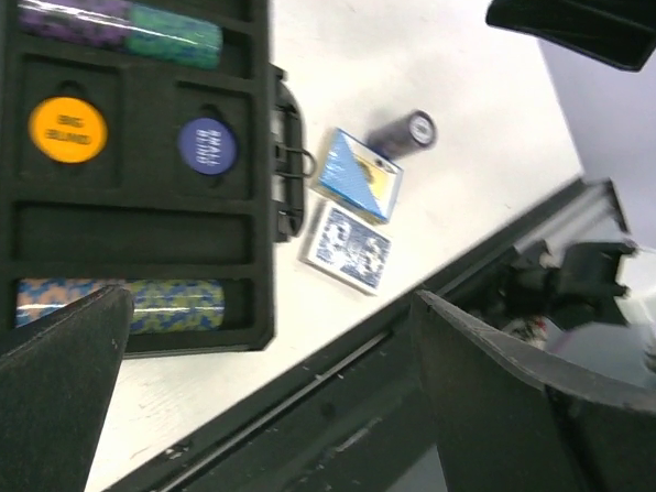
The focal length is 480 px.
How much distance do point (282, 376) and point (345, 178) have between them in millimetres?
203

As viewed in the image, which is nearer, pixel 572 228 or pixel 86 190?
pixel 86 190

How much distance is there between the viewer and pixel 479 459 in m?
0.10

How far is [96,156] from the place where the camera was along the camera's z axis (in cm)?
33.9

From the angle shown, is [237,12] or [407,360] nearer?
[237,12]

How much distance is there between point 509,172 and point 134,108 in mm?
502

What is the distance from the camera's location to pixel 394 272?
1.753 feet

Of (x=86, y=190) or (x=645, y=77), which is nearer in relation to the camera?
(x=86, y=190)

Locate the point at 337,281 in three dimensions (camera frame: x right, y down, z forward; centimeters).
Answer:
(0.8, 3.6, 49.2)

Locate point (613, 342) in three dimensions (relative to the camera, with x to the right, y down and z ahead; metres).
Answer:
(0.433, 0.148, 0.762)

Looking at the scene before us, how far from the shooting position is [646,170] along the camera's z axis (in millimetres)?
742

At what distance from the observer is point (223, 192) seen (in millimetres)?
387

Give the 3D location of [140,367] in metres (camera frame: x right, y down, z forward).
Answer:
(-0.153, 0.099, 0.375)

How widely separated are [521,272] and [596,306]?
0.10 meters

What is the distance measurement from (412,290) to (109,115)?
36.2 cm

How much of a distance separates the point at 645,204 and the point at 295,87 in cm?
59.3

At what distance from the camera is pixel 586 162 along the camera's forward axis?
801mm

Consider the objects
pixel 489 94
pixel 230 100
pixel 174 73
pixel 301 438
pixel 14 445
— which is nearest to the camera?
pixel 14 445

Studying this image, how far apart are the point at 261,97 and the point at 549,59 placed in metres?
0.57

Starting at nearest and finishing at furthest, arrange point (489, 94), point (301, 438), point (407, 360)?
point (301, 438) → point (407, 360) → point (489, 94)

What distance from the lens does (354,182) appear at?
489 millimetres

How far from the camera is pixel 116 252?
0.34 m

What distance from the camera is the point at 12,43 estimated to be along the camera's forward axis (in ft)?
0.98
